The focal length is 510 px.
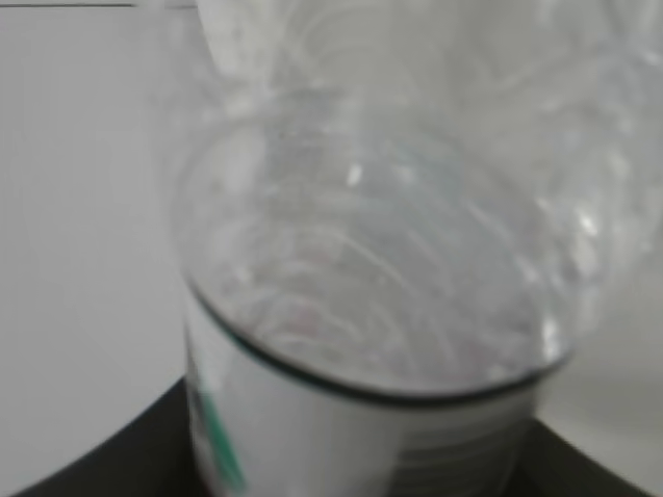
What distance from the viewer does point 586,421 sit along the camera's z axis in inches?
8.05

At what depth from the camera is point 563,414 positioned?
0.208 meters

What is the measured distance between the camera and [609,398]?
0.201 m

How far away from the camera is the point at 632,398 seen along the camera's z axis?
19.7 centimetres

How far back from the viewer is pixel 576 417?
20.6cm

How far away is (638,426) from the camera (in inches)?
7.70

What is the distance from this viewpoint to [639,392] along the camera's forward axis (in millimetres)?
195
